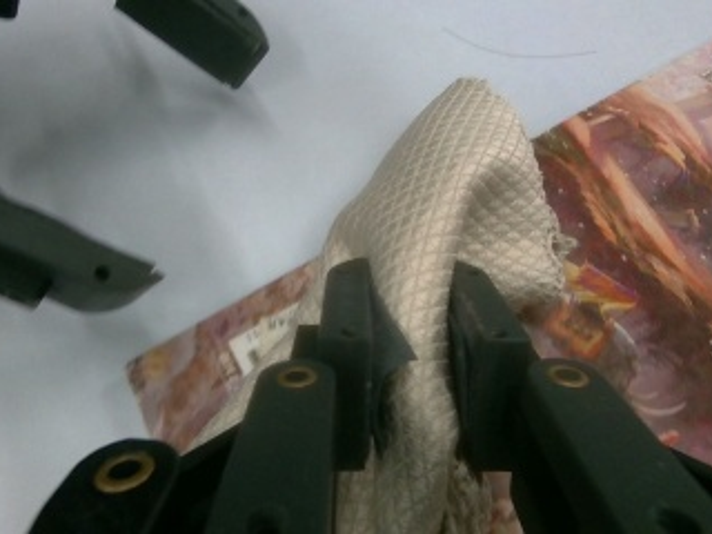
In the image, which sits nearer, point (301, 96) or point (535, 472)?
point (535, 472)

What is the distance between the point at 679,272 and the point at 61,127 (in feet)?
0.625

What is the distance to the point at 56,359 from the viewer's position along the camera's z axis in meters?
0.126

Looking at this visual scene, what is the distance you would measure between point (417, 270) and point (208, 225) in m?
0.080

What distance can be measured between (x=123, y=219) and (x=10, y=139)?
0.192ft

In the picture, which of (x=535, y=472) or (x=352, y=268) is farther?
(x=352, y=268)

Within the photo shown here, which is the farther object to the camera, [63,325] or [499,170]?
[63,325]

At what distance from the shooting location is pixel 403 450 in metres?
0.075

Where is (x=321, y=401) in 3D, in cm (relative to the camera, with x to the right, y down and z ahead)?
(-0.4, 1.7, 6.1)

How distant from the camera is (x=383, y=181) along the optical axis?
0.096 m

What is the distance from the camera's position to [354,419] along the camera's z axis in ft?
0.230

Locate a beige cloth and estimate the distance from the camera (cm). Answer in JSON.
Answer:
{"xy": [443, 201], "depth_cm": 8.6}

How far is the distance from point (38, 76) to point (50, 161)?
0.043 meters

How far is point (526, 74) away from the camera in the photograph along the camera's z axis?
15.7cm

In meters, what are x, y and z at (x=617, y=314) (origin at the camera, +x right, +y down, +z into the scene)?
(0.061, 0.011, 0.112)

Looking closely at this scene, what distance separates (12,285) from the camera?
97mm

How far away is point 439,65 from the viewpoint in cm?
16.2

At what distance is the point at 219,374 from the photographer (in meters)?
0.113
